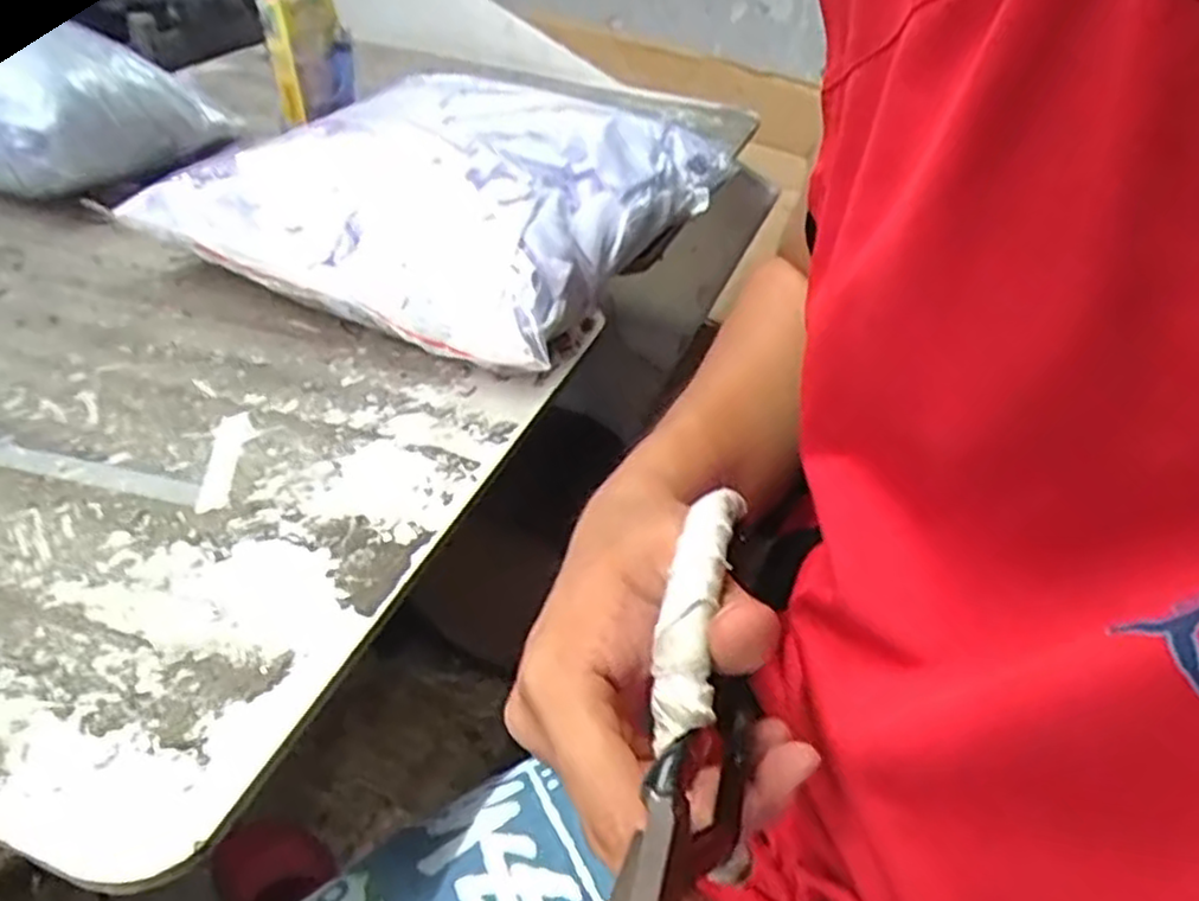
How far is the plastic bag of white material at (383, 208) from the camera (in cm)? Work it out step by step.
Opposite edges: (111, 212), (733, 162)
Actual span: about 43.0 cm
Apparent span = sqrt((733 - 111)^2 + (212 - 162)^2) = 624 px
Focal length: about 860 px
Depth = focal length * actual span / apparent span = 860 * 43.0 / 624 = 59.3 cm
